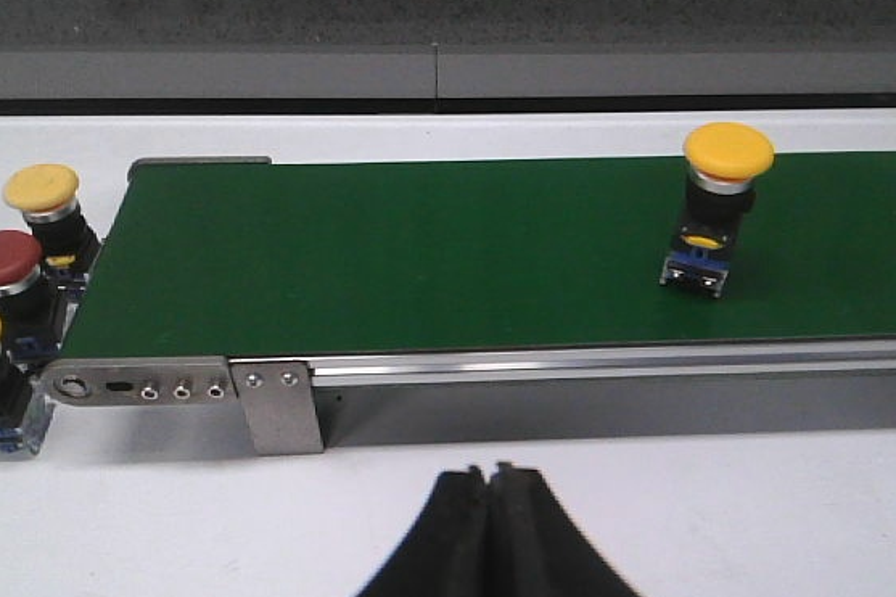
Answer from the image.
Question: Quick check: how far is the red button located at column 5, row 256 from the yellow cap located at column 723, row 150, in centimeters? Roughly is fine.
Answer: 34 cm.

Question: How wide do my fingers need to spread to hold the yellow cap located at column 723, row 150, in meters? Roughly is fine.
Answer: 0.04 m.

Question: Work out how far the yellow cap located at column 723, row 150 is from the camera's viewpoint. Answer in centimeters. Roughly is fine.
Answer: 34 cm.

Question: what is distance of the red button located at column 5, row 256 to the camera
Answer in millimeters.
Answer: 383 mm.

